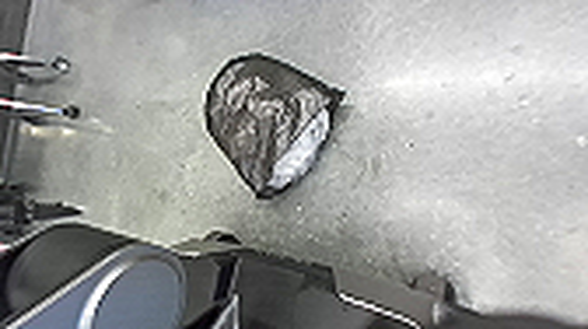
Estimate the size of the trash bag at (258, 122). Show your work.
Physical size: about 30.4 cm
Endpoints: (209, 98), (315, 151)
Apparent size = sqrt((315 - 209)^2 + (151 - 98)^2) = 119 px
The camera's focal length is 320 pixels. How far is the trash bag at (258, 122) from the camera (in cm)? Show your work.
Depth = focal length * physical size / apparent size = 320 * 30.4 / 119 = 81.7 cm
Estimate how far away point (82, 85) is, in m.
1.635
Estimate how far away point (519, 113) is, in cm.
64.6
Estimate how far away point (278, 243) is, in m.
0.896
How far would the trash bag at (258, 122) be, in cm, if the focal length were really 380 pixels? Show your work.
Depth = focal length * physical size / apparent size = 380 * 30.4 / 119 = 97.1 cm
